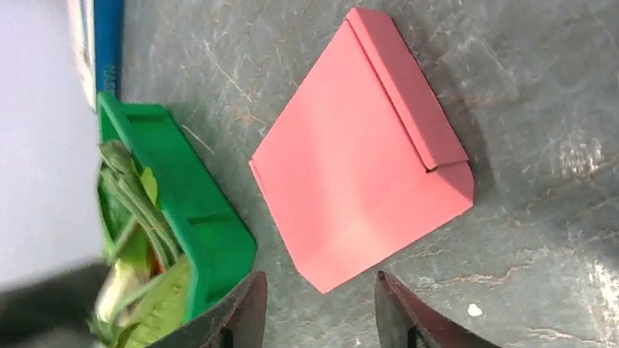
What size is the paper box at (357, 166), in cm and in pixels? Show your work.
Actual size ≈ 9.9 cm
Opposite edges: (305, 77), (404, 246)
Apparent size = √((404 - 305)² + (246 - 77)²) = 196 px
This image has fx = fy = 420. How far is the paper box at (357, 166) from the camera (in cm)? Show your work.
Distance from the camera = focal length · actual size / apparent size = 420 · 9.9 / 196 = 21.2 cm
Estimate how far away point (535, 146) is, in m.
0.159
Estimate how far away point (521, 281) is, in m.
0.176
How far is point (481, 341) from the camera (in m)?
0.087
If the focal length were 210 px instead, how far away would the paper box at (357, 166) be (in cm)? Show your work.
Distance from the camera = focal length · actual size / apparent size = 210 · 9.9 / 196 = 10.6 cm
